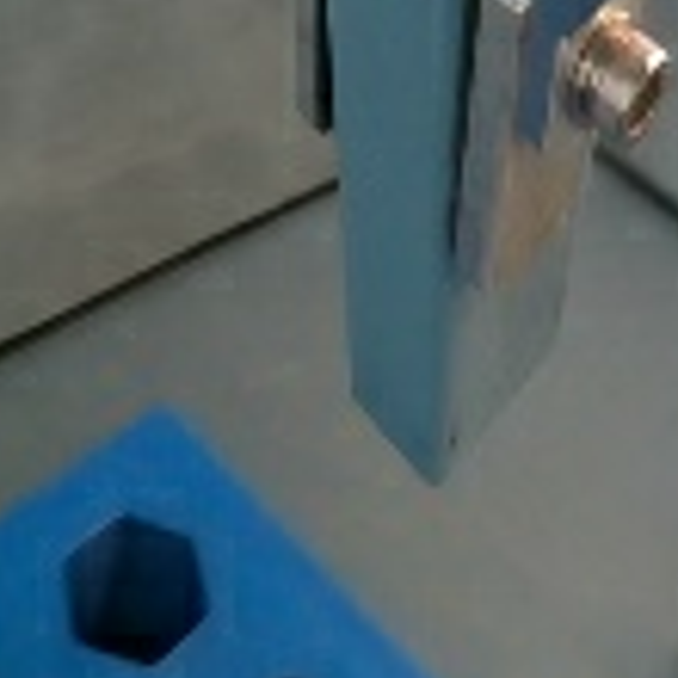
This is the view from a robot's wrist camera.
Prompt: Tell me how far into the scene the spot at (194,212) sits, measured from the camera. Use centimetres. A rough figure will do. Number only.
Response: 46

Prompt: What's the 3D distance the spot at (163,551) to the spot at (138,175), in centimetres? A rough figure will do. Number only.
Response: 18

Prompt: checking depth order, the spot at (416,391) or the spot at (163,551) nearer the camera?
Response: spot at (416,391)

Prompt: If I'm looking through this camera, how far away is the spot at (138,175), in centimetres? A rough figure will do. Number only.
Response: 44

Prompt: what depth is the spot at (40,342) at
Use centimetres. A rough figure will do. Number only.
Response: 41

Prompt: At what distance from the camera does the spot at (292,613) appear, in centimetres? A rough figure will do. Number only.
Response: 29

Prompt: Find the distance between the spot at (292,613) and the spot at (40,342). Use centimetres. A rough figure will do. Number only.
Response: 18

